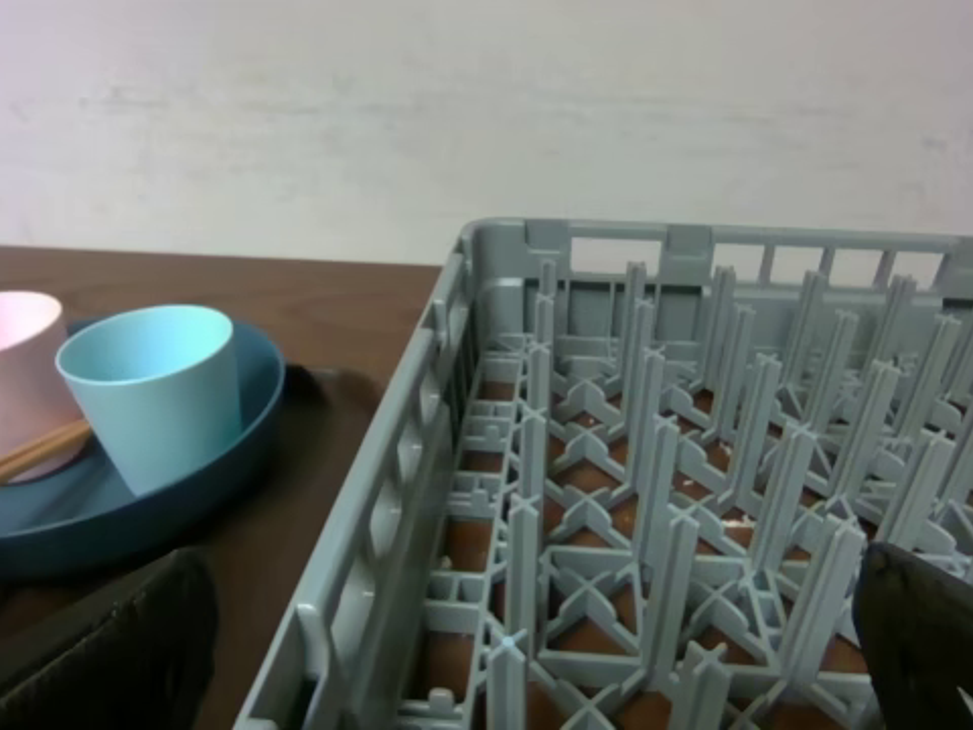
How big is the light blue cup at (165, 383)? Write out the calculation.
True size ≈ 8.7 cm
Opposite edges: (126, 312), (208, 459)
Size in pixels = √((208 - 126)² + (459 - 312)²) = 168 px
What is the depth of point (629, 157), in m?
0.550
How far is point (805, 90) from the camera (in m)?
0.511
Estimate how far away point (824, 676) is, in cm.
24.4
